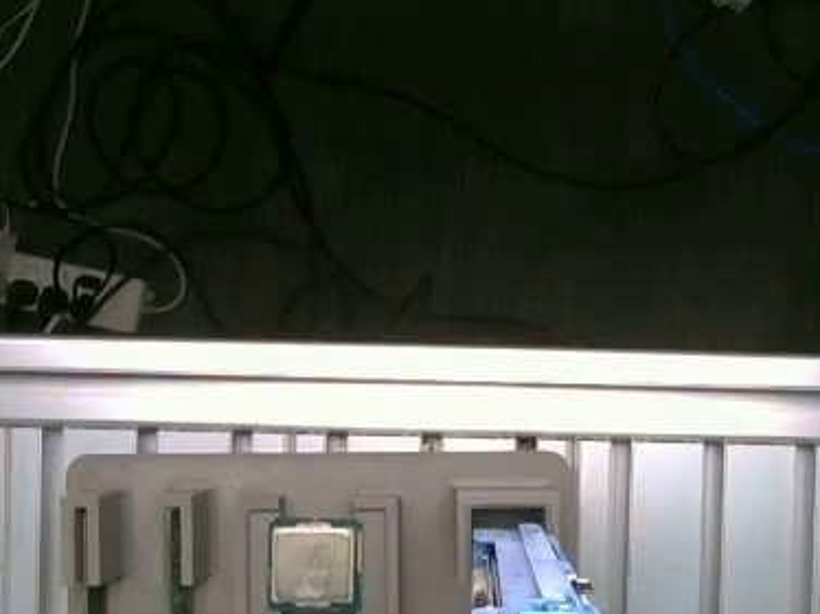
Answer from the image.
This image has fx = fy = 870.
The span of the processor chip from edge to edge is 0.034 m.
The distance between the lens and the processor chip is 0.341 m.
